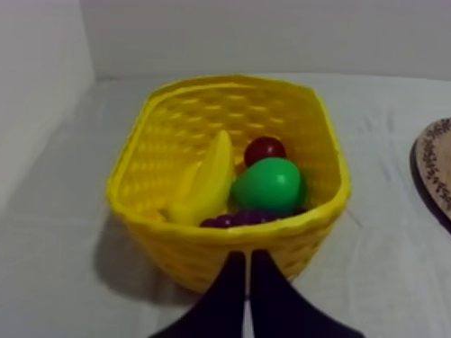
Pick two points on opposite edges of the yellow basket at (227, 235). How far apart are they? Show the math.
Actual size ≈ 18.5 cm
Opposite edges: (107, 199), (346, 163)
Size in pixels = sqrt((346 - 107)^2 + (199 - 163)^2) = 242 px
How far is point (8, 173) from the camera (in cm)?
41.5
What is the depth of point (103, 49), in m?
0.639
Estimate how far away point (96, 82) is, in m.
0.673
